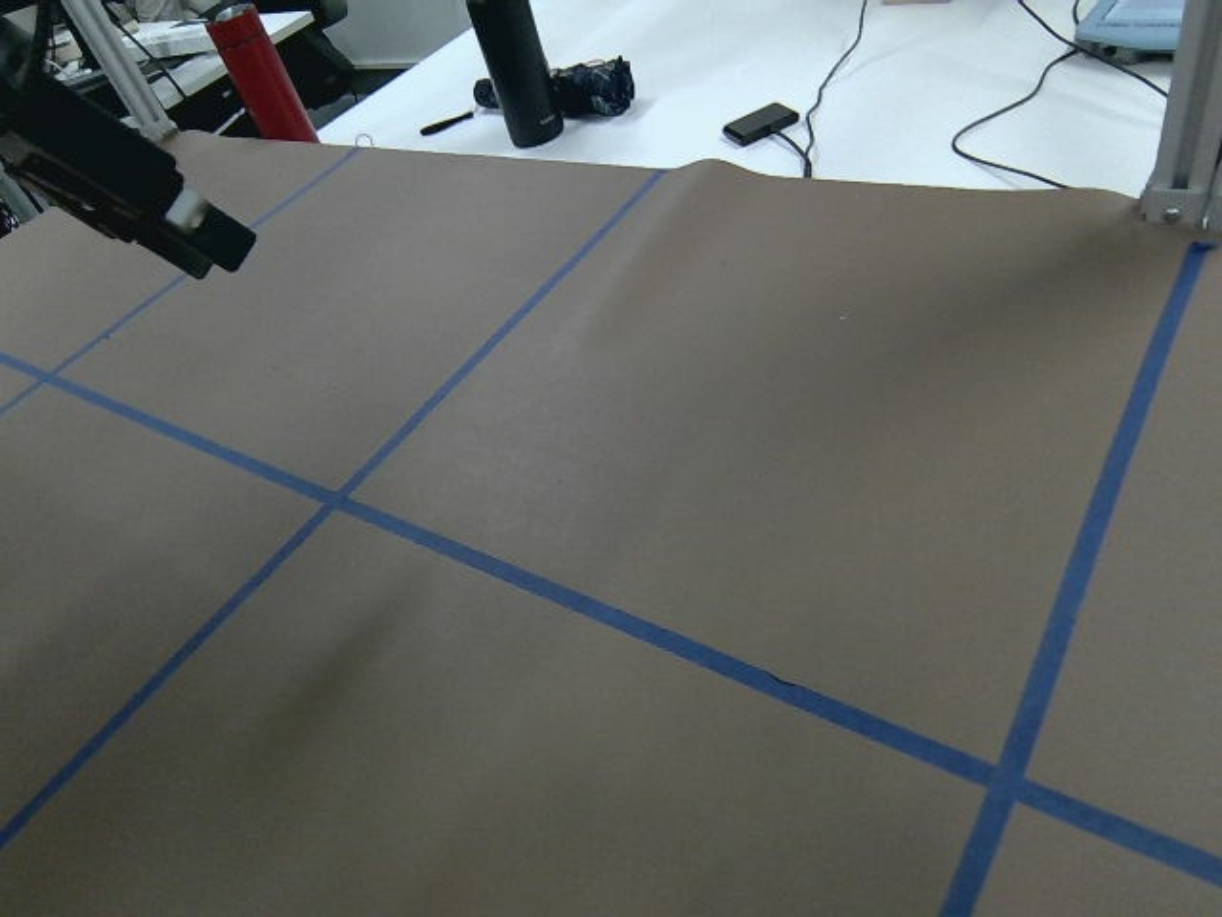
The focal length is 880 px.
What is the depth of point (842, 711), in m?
0.37
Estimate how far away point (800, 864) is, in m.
0.33
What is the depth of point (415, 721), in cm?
42.2
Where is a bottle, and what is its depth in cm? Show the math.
Pixel: (506, 33)
Edges: (492, 76), (544, 58)
Size in the image = √((544 − 492)² + (76 − 58)²) = 55 px
Actual size ≈ 6.6 cm
Depth = focal length × actual size / size in the image = 880 × 6.6 / 55 = 105.6 cm
